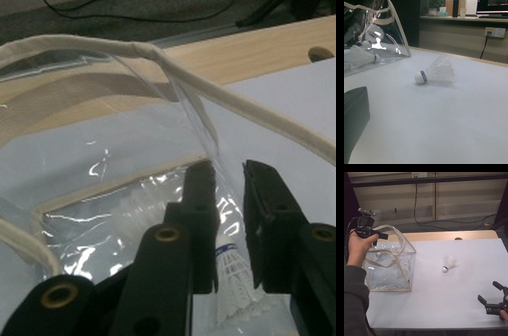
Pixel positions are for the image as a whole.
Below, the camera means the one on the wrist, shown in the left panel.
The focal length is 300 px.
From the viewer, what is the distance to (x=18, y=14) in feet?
4.321

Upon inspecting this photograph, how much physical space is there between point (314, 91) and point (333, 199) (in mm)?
163

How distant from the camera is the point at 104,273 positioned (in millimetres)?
301

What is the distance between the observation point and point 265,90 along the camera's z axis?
1.340ft

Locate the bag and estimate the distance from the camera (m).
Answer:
(93,231), 0.316 m

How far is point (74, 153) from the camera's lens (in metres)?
0.349

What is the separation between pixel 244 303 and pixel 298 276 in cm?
22.6

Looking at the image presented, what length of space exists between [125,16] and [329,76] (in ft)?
3.814

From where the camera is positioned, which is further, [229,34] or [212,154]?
[229,34]

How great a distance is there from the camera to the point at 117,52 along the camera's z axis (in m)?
0.197

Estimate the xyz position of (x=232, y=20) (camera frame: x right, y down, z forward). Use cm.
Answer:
(31.4, -70.9, 142.8)

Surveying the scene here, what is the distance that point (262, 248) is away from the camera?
7.5cm

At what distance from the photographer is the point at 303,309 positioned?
68mm

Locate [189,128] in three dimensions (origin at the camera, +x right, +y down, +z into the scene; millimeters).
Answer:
(28, -49, 373)

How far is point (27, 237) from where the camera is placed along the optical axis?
0.499ft

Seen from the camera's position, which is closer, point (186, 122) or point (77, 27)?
point (186, 122)

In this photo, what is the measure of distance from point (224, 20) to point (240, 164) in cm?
128.7

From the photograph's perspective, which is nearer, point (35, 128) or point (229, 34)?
point (35, 128)
